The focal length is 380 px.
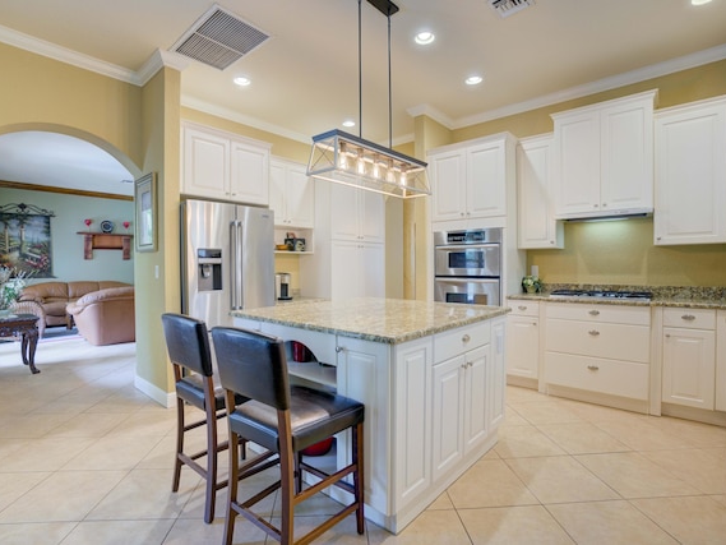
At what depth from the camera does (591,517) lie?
73.1 inches

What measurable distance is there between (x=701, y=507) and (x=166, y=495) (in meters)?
2.69

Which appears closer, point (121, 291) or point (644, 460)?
point (644, 460)

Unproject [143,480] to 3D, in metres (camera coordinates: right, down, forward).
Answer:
(-1.23, 1.17, 2.12)

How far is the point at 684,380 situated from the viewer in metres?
2.95

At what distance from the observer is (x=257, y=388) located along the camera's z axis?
4.54 ft

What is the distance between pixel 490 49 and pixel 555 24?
470 mm

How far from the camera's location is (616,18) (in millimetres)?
2725

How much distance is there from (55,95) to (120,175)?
4.40 m

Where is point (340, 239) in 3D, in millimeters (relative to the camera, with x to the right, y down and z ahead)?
(-277, -398, 4581)

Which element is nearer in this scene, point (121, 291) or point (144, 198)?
point (144, 198)

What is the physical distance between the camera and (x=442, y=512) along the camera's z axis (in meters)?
1.88

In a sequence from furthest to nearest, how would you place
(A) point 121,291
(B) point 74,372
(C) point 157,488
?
(A) point 121,291, (B) point 74,372, (C) point 157,488

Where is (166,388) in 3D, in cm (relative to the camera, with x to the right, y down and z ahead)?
(-168, 99, 323)

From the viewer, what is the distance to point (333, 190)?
455 centimetres

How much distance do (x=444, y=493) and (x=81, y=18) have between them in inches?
150

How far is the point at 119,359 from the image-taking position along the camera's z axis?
15.9ft

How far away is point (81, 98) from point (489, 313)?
11.7 ft

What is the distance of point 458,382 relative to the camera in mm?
2047

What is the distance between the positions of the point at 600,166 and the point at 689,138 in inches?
24.1

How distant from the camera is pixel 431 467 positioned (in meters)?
1.89

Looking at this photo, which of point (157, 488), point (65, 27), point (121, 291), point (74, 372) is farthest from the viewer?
point (121, 291)

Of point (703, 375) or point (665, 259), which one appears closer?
point (703, 375)
